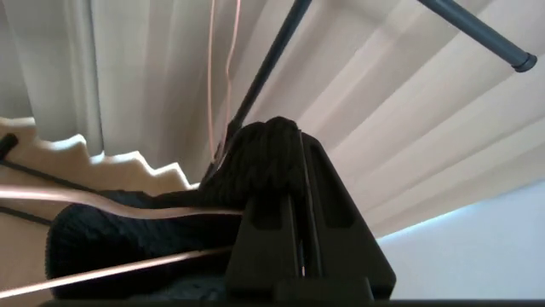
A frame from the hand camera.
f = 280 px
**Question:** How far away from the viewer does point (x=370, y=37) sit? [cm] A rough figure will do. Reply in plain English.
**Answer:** Point (x=370, y=37) has a depth from the camera of 62 cm.

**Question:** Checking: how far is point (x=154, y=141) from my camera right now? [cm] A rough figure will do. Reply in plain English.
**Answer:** The camera is separated from point (x=154, y=141) by 114 cm.

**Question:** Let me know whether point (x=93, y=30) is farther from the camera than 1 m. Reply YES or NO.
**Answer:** NO

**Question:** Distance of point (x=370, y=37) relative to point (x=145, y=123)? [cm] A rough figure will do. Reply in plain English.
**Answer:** The 3D distance between point (x=145, y=123) and point (x=370, y=37) comes to 85 cm.

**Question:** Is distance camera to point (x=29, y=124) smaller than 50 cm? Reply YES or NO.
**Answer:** NO

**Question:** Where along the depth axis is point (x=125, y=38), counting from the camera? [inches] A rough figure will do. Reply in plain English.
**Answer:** The z-distance from the camera to point (x=125, y=38) is 30 in.

